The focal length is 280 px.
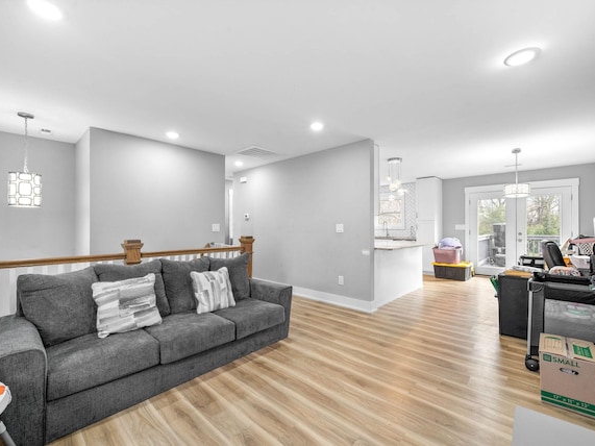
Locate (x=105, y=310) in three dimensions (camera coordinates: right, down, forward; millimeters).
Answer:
(-1511, 690, 2307)

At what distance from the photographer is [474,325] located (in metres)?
3.55

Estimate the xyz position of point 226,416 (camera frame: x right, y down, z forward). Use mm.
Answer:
(-482, 1336, 1969)

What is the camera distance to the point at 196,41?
2033mm

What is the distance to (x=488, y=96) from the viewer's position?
2.72 meters

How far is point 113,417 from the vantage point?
78.2 inches

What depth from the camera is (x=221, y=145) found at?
4.68 meters

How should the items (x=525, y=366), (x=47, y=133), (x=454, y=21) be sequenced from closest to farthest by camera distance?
(x=454, y=21) < (x=525, y=366) < (x=47, y=133)

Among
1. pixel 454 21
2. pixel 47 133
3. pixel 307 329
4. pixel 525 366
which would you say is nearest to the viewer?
pixel 454 21

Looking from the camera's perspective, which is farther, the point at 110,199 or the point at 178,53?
the point at 110,199

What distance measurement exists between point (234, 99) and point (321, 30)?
137cm

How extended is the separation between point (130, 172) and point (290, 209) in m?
2.64

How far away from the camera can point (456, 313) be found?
4066mm

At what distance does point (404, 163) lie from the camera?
5.78 m

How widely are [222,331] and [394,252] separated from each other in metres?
3.38

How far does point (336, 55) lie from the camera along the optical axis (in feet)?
7.03

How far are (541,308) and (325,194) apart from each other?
319cm

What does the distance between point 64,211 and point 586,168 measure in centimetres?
965

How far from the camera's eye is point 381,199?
842 centimetres

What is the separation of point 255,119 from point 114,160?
219 cm

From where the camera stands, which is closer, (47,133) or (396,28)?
(396,28)

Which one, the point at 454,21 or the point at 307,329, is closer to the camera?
the point at 454,21

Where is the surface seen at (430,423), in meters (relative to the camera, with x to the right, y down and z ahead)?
(0.89, 1.33, 1.82)
